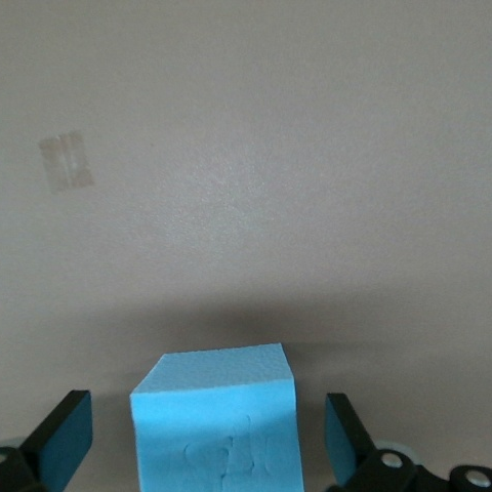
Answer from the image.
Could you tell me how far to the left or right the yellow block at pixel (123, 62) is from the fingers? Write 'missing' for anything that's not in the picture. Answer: missing
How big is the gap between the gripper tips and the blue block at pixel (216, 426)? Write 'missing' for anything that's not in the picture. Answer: 0.034 m
